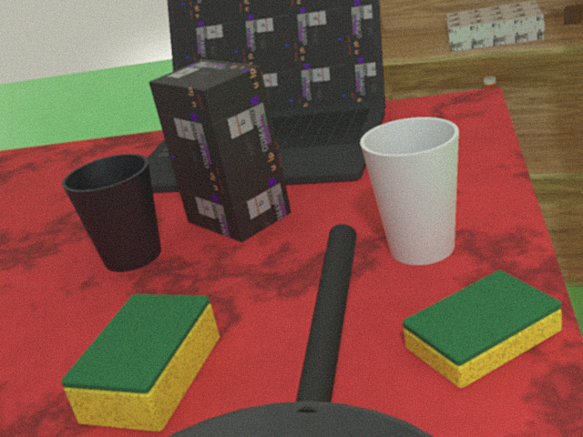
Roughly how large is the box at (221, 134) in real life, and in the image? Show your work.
Physical size ~ 18.7 cm
Edge pixels: (200, 60), (250, 237)
Size in the image = sqrt((250 - 200)**2 + (237 - 60)**2) = 184 px
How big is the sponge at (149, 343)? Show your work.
Physical size ~ 11.5 cm
Edge pixels: (99, 425), (179, 295)
Size in the image = sqrt((179 - 99)**2 + (425 - 295)**2) = 153 px
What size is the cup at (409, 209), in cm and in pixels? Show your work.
Physical size ~ 12.6 cm
Edge pixels: (409, 118), (409, 263)
Size in the image = 263 - 118 = 145 px
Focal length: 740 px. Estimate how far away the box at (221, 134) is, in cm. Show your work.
Depth = focal length * physical size / size in the image = 740 * 18.7 / 184 = 75.2 cm
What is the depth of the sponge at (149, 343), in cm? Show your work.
Depth = focal length * physical size / size in the image = 740 * 11.5 / 153 = 55.6 cm
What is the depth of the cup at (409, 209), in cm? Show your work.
Depth = focal length * physical size / size in the image = 740 * 12.6 / 145 = 64.3 cm
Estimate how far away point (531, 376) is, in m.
0.491
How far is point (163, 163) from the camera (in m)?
0.933
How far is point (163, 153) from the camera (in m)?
0.962
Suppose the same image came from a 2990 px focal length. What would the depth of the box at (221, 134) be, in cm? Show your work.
Depth = focal length * physical size / size in the image = 2990 * 18.7 / 184 = 303.9 cm
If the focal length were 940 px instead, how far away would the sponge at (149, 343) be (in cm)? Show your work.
Depth = focal length * physical size / size in the image = 940 * 11.5 / 153 = 70.7 cm
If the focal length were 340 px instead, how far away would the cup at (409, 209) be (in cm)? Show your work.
Depth = focal length * physical size / size in the image = 340 * 12.6 / 145 = 29.5 cm
